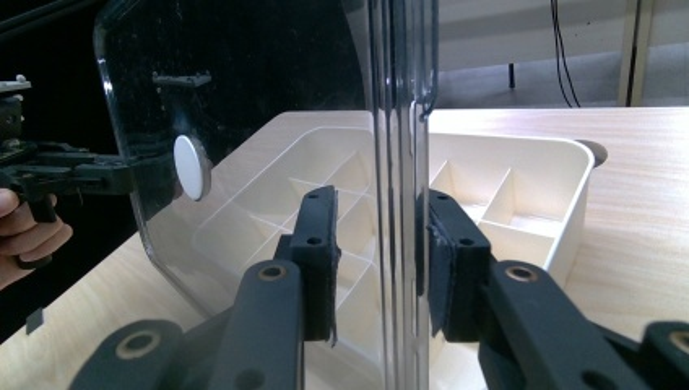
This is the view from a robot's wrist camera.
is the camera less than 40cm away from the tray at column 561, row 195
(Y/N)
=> Y.
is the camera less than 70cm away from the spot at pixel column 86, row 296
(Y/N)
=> Y.
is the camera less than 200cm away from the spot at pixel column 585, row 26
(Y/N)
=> Y.
